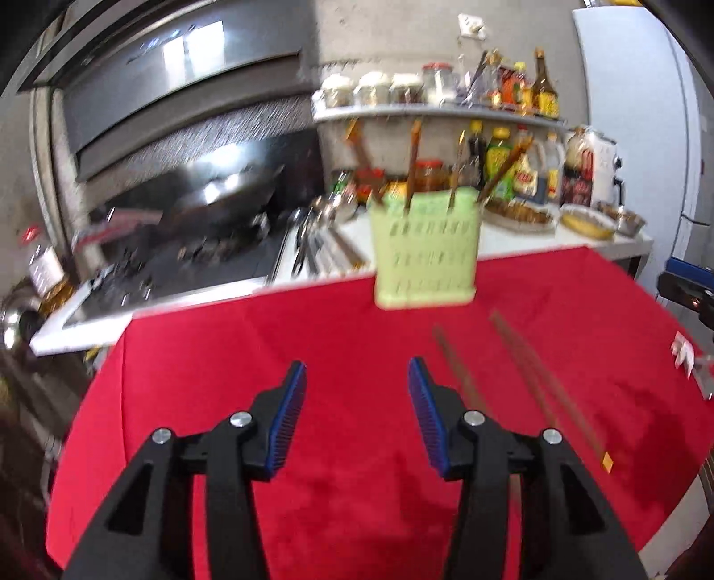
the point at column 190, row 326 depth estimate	377 mm.
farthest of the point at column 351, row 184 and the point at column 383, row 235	The point at column 351, row 184.
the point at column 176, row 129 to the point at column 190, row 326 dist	630 mm.
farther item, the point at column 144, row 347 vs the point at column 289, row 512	The point at column 144, row 347.
